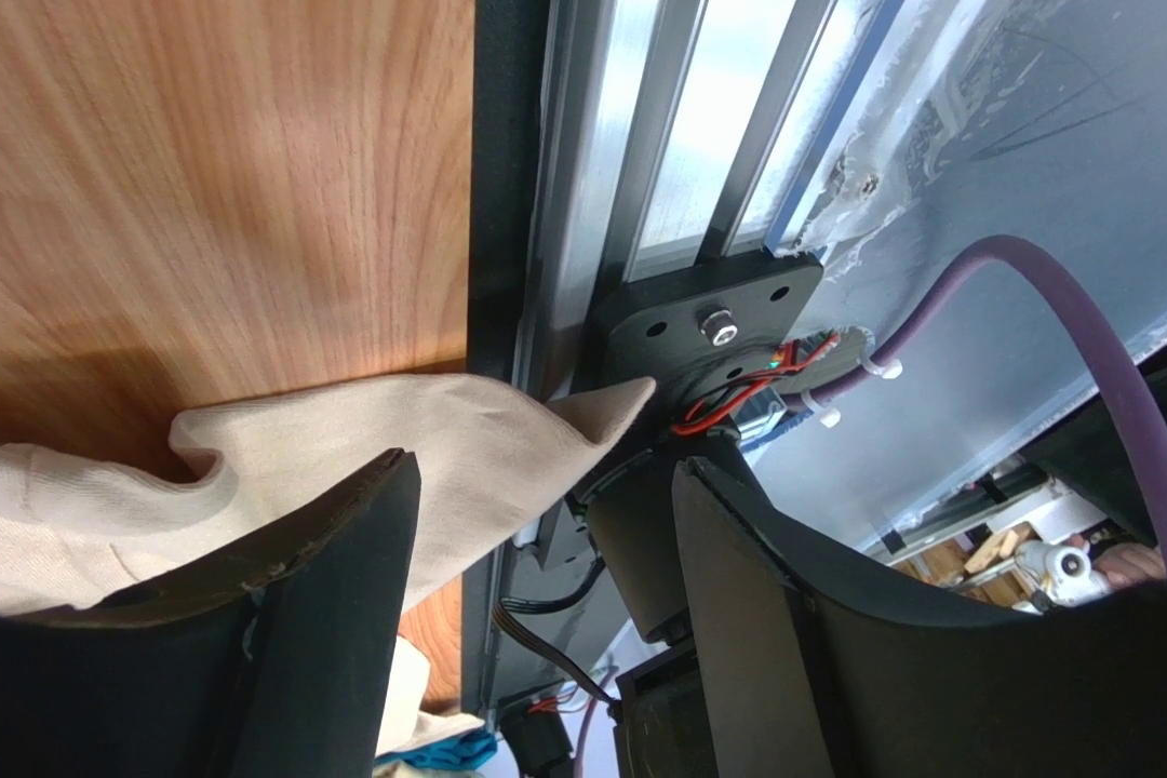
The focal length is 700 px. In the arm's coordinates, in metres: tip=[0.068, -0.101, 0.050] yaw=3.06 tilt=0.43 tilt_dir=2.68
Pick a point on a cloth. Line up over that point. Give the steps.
Cloth: at (53, 554)
Spot straight below the gripper: (475, 319)
Gap right in the picture ≈ -0.115 m
Gap up in the picture ≈ -0.027 m
Picture right, in the arm's axes = (cos(yaw), sin(yaw)) = (cos(3.06), sin(3.06)) = (-0.997, 0.082)
Picture up, in the arm's axes = (-sin(yaw), cos(yaw)) = (-0.082, -0.997)
Move = gap right × picture right + gap up × picture up = -0.115 × (-0.997, 0.082) + (-0.027) × (-0.082, -0.997) = (0.117, 0.017) m
Goal = tip + move = (0.068, -0.101) + (0.117, 0.017) = (0.185, -0.084) m
Length of the move = √(0.117² + 0.017²) = 0.118 m
Lined up to begin with (within 0.02 m)? 0.118 ≥ 0.02, so no
